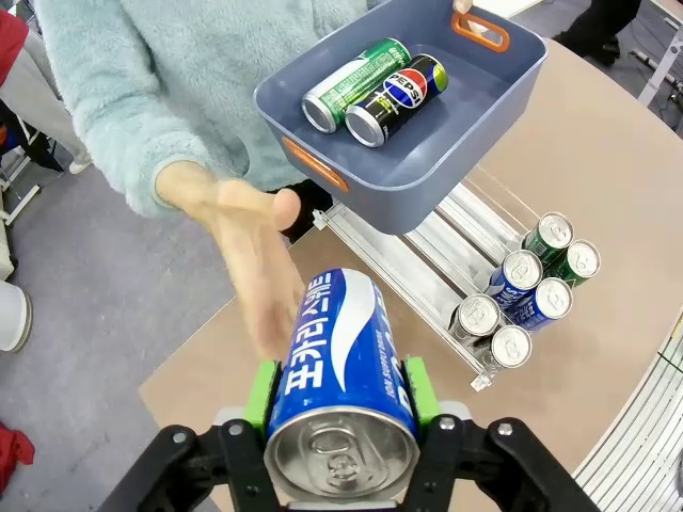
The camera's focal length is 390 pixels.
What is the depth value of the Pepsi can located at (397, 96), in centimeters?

Close to 37.0 cm.

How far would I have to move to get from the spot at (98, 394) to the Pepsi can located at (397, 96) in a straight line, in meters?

My estimate is 1.837 m.

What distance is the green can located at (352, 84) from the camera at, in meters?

Around 0.382 m.

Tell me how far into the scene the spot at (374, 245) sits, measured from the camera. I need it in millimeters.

The spot at (374, 245) sits about 620 mm away.

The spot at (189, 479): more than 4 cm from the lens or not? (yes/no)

Yes.

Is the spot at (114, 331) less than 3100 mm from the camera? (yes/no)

Yes.

